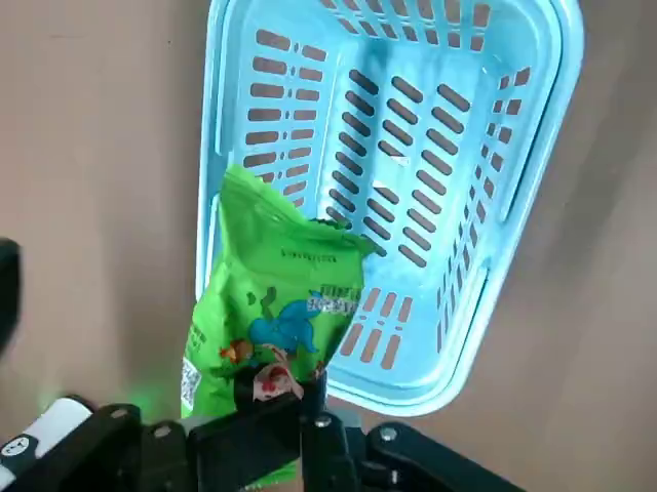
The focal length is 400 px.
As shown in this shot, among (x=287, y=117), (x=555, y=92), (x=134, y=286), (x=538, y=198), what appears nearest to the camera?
(x=555, y=92)

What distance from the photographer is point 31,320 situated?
29.60 inches

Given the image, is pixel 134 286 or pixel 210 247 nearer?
pixel 210 247

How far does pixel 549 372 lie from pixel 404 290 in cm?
19.1

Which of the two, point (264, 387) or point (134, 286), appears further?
point (134, 286)

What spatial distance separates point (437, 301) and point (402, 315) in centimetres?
3.9

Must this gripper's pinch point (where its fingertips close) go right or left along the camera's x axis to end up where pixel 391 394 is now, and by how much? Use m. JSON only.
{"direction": "right", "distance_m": 0.059}

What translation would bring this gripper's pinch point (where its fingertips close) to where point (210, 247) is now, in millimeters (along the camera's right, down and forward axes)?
(-90, -55, 174)

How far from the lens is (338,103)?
1.419 ft

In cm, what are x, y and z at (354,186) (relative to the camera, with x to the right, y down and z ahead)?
(2.8, -7.1, 45.7)

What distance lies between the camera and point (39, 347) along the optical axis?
30.40 inches

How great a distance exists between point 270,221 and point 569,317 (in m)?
0.417

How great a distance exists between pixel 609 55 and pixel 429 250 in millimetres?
242

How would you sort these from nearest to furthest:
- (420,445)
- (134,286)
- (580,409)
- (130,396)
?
1. (420,445)
2. (580,409)
3. (134,286)
4. (130,396)

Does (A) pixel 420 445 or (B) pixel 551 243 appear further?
(B) pixel 551 243

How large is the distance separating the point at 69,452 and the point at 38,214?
0.708 meters

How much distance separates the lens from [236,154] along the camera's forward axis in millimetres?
319

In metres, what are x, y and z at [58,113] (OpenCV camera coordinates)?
(-0.395, -0.196, 0.572)

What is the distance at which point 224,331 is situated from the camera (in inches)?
4.89

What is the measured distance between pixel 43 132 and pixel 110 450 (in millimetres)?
659

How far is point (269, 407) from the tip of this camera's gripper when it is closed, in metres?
0.043

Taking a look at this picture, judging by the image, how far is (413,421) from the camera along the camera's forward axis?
1.766ft

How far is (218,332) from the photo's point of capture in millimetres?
125

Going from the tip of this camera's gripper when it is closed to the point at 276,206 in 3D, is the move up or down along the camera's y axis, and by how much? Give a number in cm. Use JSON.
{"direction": "up", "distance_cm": 6.8}

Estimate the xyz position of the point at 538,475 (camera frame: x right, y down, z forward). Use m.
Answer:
(0.265, 0.290, 0.501)

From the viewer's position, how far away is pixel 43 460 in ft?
0.295

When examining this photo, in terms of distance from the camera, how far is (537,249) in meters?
0.418
